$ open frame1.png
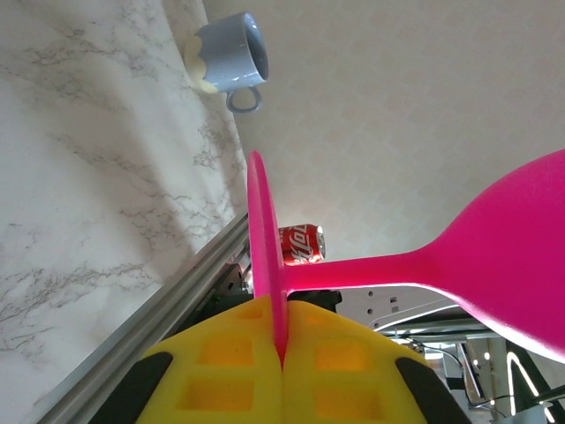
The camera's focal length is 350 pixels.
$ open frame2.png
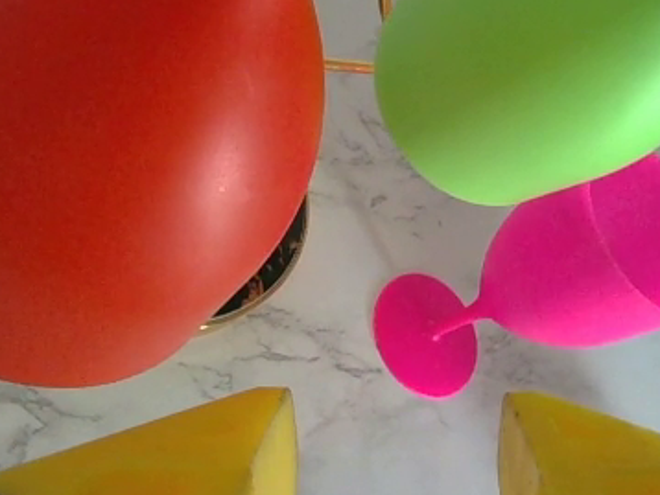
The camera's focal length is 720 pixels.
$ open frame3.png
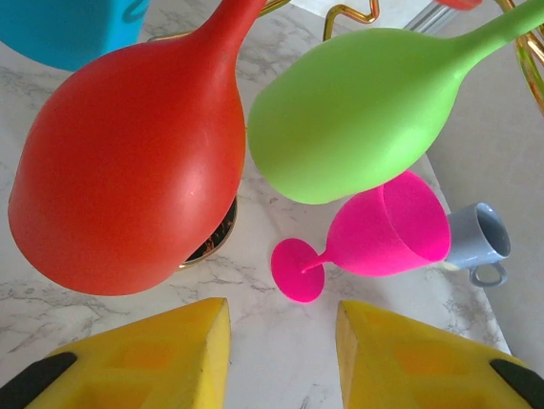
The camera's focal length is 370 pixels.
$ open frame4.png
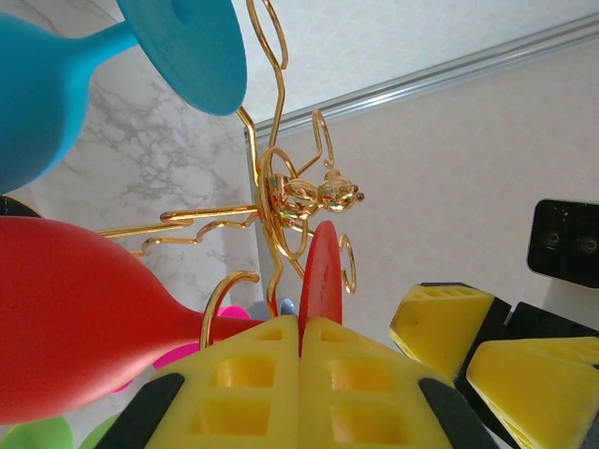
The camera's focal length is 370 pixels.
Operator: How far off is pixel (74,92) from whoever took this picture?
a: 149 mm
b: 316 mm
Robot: a
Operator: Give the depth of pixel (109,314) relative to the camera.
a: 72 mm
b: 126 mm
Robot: b
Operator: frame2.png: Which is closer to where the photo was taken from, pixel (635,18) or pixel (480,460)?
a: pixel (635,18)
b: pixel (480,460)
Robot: a
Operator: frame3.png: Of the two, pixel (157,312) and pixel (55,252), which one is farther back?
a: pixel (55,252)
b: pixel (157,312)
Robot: b
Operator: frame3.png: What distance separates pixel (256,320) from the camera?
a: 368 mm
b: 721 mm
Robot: a
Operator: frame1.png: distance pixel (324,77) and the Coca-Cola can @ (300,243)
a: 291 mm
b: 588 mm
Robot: a
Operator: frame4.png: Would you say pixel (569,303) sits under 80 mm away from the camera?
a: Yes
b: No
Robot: b
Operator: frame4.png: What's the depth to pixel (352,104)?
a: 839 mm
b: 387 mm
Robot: a
